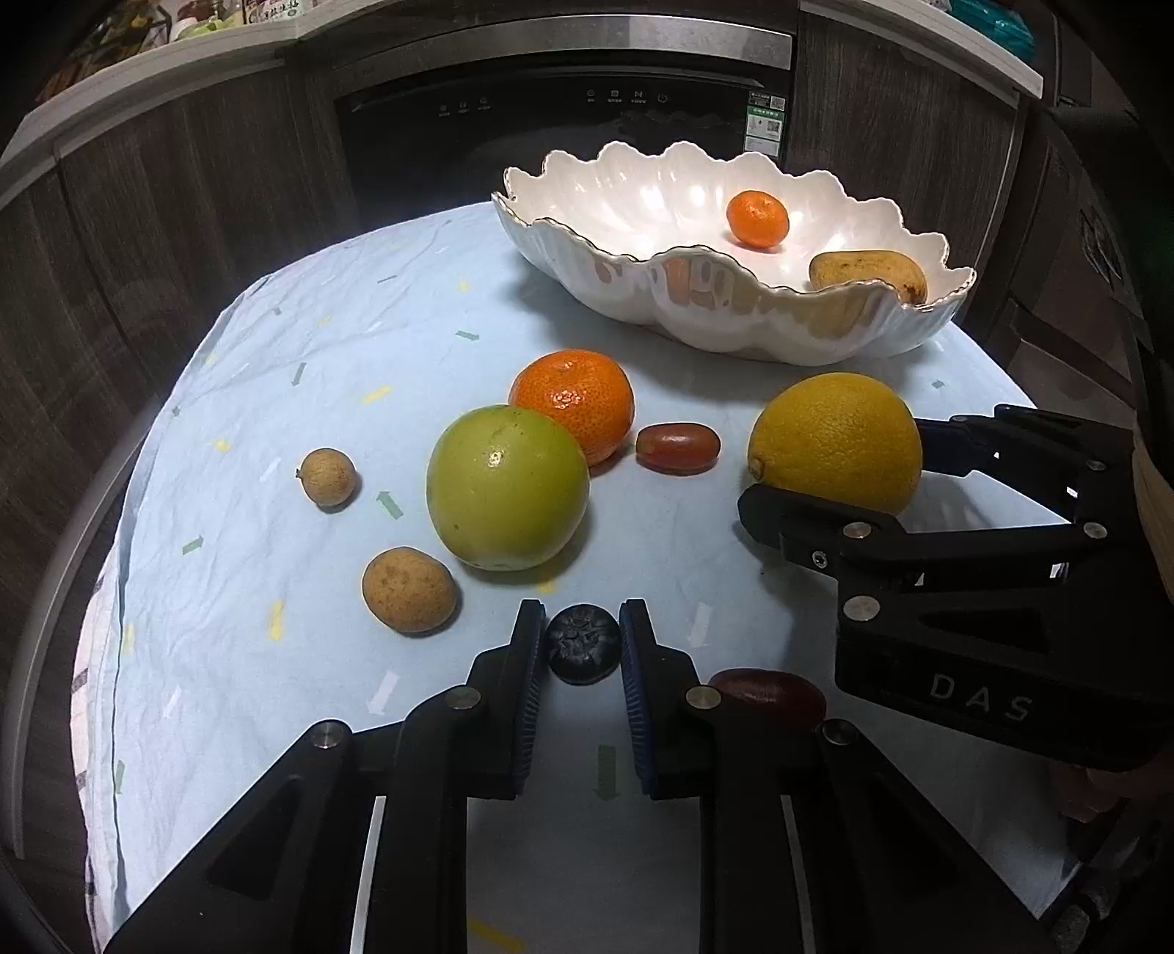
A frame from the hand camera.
- quick one: in the image, would the white scalloped bowl near (633, 233) go down or up to get to the small red oblong fruit near (682, 448)?
- down
- Is the green apple less wide than 9 centimetres? (Y/N)
- Y
- which way does the dark blueberry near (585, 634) move in the image to get to the green apple, up or down?
- up
- Seen from the camera, does the small red oblong fruit near (682, 448) appear farther or closer than the white scalloped bowl near (633, 233)?
- closer
- To end up at the dark blueberry, does the white scalloped bowl near (633, 233) have to move farther from the camera or closer to it?
- closer
- If the robot picked up the green apple and set it down at the white scalloped bowl near (633, 233), would the object move farther from the camera or closer to the camera?
- farther
- The small red oblong fruit near (682, 448) wider than 3 centimetres? (Y/N)
- N
